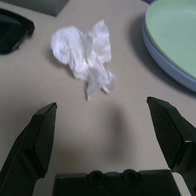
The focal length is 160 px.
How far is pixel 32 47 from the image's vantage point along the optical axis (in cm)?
17.8

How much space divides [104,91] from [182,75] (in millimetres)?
86

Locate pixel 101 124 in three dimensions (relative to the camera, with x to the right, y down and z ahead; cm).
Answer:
(0.3, 2.3, 14.2)

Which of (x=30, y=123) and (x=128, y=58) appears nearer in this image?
(x=30, y=123)

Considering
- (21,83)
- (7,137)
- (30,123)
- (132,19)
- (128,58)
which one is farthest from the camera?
(132,19)

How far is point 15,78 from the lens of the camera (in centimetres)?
15.1

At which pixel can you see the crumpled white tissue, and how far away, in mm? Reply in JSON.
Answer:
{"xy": [84, 56], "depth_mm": 168}

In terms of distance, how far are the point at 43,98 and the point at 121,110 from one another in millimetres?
73

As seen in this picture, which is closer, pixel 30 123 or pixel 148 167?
pixel 30 123

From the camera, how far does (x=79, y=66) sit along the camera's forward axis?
164 millimetres

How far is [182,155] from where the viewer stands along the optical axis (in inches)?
3.07

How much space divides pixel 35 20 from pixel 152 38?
0.151 metres

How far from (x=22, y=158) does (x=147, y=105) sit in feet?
0.413

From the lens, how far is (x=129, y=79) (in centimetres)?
18.0

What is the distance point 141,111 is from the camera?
0.159 meters

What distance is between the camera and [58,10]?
22.6 centimetres

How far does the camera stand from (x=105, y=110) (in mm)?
151

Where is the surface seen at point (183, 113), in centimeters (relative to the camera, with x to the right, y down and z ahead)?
(8.8, 1.6, 16.7)
